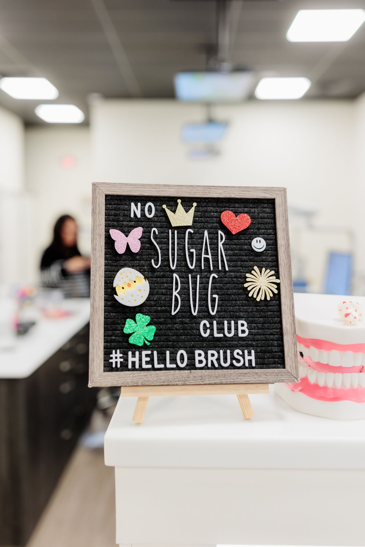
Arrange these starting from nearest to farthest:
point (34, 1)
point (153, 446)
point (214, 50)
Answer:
point (153, 446) → point (34, 1) → point (214, 50)

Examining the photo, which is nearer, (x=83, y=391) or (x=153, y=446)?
(x=153, y=446)

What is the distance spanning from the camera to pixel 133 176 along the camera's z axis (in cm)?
435

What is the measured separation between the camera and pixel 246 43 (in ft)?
9.70

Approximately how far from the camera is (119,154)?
4320 mm

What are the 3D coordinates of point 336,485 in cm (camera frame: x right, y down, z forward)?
(24, 34, 63)

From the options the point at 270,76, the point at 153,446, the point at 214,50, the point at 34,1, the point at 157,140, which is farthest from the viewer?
the point at 157,140

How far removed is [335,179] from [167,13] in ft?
8.53

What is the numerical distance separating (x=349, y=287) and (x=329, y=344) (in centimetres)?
208

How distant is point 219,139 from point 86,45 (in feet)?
5.19

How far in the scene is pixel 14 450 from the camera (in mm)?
1546

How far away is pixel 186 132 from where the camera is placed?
382cm

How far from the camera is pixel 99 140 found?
14.2 ft

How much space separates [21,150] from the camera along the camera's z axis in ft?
16.9

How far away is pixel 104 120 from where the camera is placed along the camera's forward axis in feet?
14.1

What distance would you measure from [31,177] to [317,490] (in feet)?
18.1

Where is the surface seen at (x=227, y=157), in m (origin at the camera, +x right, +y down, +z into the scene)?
(0.49, -1.27, 4.33)

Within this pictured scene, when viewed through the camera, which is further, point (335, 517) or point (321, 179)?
point (321, 179)

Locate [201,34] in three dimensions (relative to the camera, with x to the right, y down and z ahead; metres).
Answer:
(0.13, -1.70, 2.82)

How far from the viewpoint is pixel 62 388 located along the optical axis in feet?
6.72

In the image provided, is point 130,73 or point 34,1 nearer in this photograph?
point 34,1

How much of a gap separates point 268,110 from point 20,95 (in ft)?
8.57

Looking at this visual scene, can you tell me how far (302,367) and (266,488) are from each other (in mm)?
204
